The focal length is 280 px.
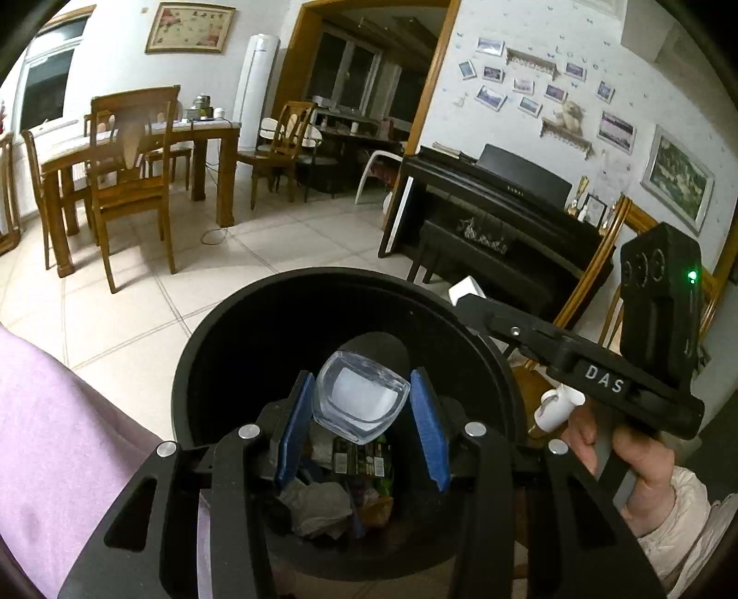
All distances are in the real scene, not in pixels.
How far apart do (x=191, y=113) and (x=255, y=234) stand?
48.47 inches

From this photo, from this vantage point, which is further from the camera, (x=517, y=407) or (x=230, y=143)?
(x=230, y=143)

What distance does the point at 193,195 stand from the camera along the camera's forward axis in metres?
2.28

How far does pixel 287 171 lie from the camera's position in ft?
8.78

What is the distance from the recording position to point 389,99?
13.959 feet

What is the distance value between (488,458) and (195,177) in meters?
2.96

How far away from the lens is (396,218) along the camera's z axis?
214.2cm

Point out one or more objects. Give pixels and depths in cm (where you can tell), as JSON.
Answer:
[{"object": "purple-covered table", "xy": [55, 437]}, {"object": "open black trash bin", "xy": [216, 336], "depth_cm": 22.1}, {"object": "black piano", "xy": [498, 212], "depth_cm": 141.1}, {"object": "clear plastic cup", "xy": [362, 406]}]

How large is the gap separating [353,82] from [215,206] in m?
3.63

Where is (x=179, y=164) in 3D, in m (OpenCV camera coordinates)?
(-2.143, -1.701, 2.535)

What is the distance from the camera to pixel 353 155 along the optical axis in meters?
3.17

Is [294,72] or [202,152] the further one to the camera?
[294,72]

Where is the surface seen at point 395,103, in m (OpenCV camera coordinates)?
(0.624, -3.932, 4.416)

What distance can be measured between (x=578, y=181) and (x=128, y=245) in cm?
319.0

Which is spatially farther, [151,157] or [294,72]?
[294,72]

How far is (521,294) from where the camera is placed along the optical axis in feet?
4.27

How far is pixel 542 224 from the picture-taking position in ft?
4.23

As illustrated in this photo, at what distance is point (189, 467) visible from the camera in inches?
2.70
